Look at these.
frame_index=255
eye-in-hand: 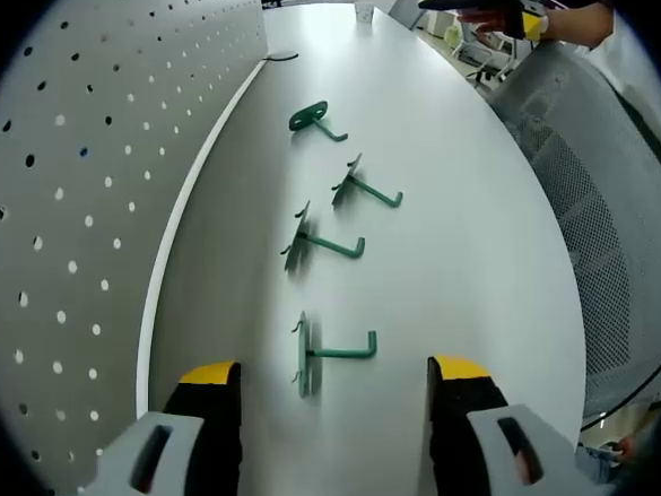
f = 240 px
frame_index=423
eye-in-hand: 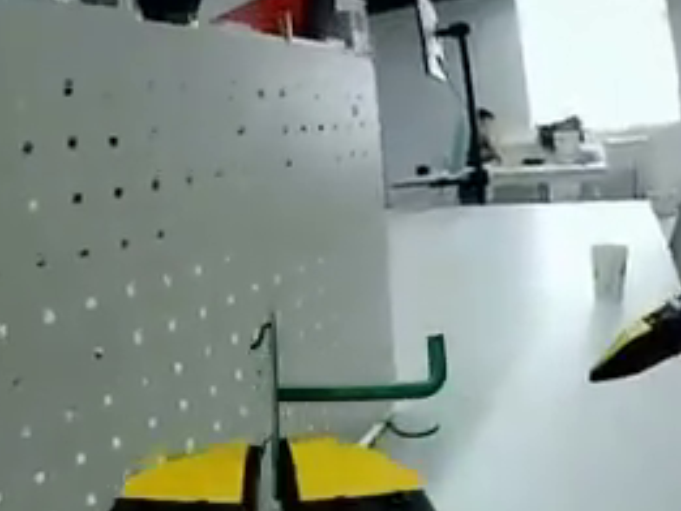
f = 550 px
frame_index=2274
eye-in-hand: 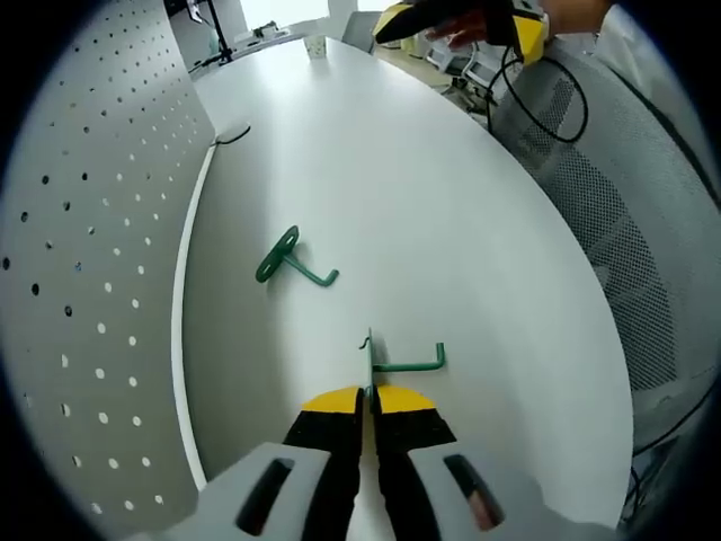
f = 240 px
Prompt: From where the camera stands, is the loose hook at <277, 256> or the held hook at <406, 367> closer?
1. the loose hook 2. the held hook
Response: 2.

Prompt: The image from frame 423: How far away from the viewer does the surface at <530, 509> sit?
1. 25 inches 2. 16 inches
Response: 2.

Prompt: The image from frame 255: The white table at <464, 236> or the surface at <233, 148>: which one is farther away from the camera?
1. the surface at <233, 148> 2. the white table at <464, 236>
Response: 1.

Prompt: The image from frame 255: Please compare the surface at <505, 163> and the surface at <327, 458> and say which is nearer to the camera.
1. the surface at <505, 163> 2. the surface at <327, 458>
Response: 2.

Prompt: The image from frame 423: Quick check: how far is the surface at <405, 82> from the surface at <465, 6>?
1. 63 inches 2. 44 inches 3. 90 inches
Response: 2.

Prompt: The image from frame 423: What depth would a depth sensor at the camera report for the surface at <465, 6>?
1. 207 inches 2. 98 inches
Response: 1.

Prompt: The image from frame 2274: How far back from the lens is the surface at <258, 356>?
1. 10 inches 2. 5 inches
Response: 2.

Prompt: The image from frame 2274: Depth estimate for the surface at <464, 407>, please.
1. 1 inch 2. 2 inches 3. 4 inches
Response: 3.

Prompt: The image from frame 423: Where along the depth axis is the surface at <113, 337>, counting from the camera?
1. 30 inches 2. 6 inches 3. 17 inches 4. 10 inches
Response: 4.

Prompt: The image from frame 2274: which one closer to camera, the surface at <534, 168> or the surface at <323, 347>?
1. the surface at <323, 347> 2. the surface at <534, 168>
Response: 1.

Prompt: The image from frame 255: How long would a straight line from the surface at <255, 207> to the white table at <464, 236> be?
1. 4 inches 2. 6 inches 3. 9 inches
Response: 2.

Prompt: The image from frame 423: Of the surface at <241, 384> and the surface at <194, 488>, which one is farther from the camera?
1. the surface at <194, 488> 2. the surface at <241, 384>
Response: 2.

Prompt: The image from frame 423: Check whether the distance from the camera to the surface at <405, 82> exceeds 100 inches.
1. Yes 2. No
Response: 1.

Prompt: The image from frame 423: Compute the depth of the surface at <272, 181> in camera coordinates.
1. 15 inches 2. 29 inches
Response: 1.

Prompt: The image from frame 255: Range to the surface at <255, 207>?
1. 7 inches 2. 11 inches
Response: 1.

